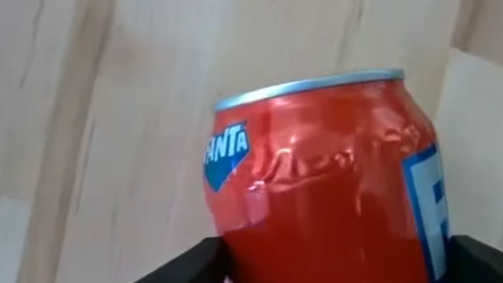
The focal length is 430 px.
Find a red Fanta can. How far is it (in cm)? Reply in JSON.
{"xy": [324, 233], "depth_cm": 8.7}
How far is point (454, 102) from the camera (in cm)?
14.0
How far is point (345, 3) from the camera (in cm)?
12.7
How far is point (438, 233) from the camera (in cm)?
9.5
